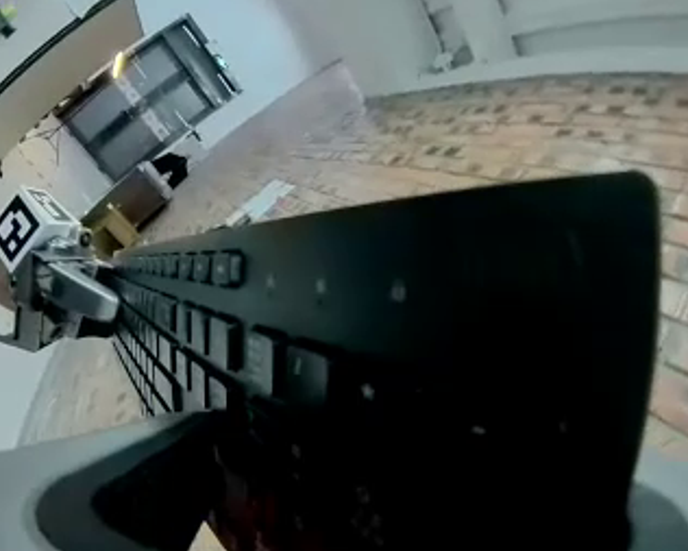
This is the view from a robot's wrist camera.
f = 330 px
[request] Give the 3D distance separating the point at (421, 114) and the point at (580, 96). In centimeters, please.
[reply] As the crow flies, the point at (421, 114) to the point at (580, 96) is 58.9 centimetres.
[request] Tell me if the point at (449, 186) is farther away than the point at (103, 386).
[reply] no
[request] Depth reading at the point at (580, 96) (centimeters)?
[reply] The estimated depth of the point at (580, 96) from the camera is 67.4 centimetres.
[request] What's the range from the camera to the point at (434, 164) (centimeters)?
[reply] The camera's distance to the point at (434, 164) comes out to 83.4 centimetres.
